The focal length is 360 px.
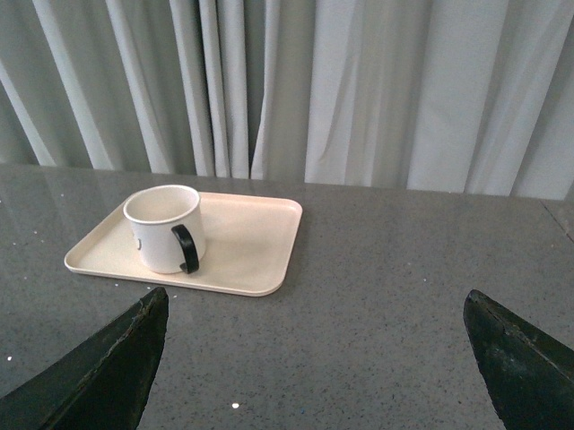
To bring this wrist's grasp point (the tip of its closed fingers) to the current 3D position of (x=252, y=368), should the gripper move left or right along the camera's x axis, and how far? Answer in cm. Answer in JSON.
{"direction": "left", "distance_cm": 4.2}

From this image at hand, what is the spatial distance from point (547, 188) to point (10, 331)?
31.44 inches

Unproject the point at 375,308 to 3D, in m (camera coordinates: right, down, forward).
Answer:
(0.102, 0.104, 0.413)

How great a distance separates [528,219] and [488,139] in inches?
5.76

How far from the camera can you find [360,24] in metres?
0.50

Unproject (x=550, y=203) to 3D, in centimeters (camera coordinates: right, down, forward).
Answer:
(45.7, -2.7, 61.4)

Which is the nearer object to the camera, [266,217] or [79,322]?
[79,322]

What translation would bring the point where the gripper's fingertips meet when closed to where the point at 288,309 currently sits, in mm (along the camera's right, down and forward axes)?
(-7, 82, 313)

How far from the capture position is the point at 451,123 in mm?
561

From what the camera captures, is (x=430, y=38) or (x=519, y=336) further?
(x=430, y=38)

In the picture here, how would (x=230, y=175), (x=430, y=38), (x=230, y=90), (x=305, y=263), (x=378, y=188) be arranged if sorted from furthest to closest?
(x=230, y=175) → (x=378, y=188) → (x=230, y=90) → (x=430, y=38) → (x=305, y=263)

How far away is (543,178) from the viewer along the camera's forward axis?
23.40 inches

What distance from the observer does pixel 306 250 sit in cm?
50.8

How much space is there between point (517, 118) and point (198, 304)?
20.90 inches

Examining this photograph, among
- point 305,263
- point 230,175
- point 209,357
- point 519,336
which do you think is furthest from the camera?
point 230,175

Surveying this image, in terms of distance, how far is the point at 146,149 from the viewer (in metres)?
0.71

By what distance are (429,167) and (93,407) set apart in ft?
2.07

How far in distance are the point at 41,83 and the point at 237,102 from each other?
1.343 feet

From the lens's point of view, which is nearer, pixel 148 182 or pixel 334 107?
pixel 334 107

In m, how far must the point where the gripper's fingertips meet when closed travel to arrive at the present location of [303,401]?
0.26

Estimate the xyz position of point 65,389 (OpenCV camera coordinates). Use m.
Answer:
(-0.039, 0.030, 0.062)

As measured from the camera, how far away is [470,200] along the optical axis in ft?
2.07

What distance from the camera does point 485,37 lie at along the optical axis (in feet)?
1.57

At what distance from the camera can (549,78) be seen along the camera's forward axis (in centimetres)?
49.3

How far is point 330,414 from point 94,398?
0.29m

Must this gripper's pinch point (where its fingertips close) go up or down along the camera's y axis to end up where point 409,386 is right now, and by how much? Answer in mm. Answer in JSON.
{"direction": "down", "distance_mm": 134}

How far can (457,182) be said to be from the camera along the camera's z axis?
0.62 meters
